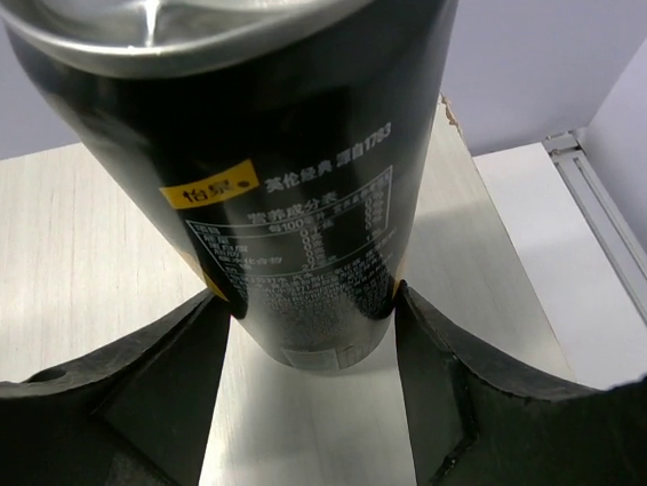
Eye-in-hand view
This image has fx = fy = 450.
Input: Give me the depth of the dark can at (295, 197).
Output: 65 millimetres
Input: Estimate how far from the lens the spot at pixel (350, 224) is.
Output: 76 millimetres
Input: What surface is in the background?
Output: There is a pale, wood-grained surface like a tabletop.
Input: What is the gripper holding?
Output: A black can
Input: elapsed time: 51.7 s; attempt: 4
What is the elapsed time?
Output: 51.7 s
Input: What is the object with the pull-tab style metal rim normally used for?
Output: Holding a drink
